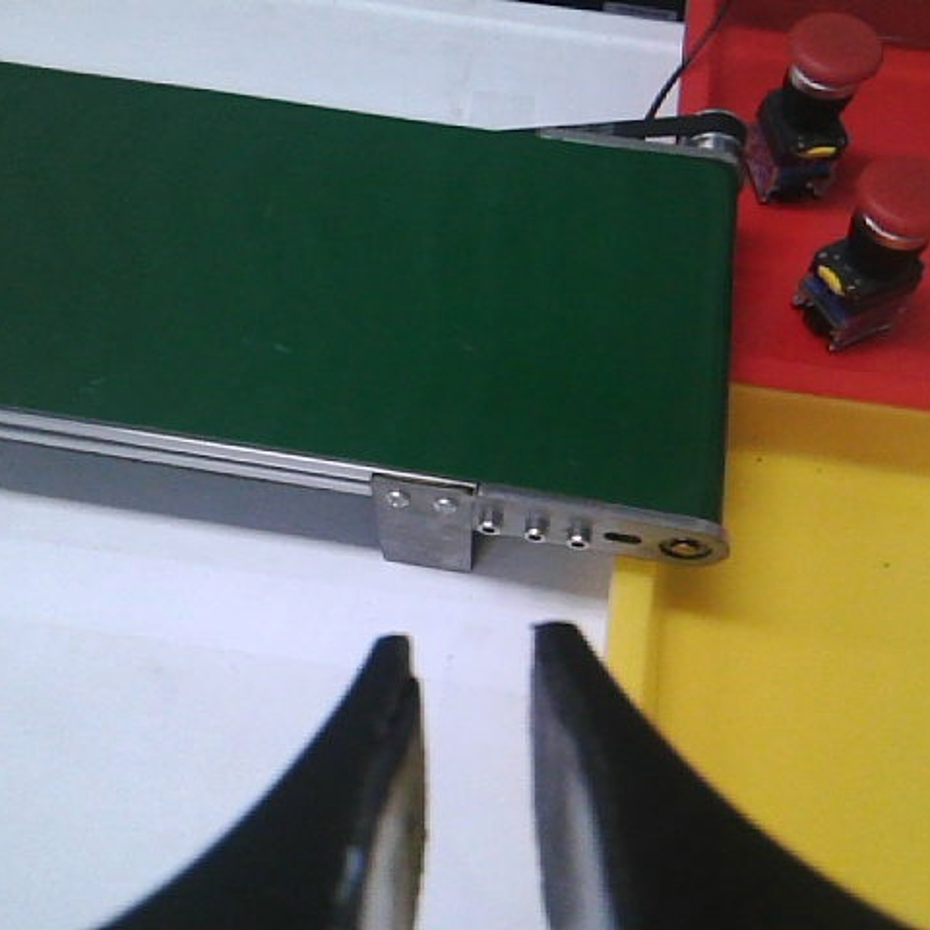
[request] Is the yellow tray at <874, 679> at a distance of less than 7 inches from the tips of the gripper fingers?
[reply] nope
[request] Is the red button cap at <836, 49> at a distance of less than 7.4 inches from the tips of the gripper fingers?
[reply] nope
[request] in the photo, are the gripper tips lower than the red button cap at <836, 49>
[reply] yep
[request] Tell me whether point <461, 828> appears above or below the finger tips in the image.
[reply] below
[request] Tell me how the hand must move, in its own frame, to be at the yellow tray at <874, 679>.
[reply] 5.5 inches to the right / 5.0 inches down / 7.6 inches forward
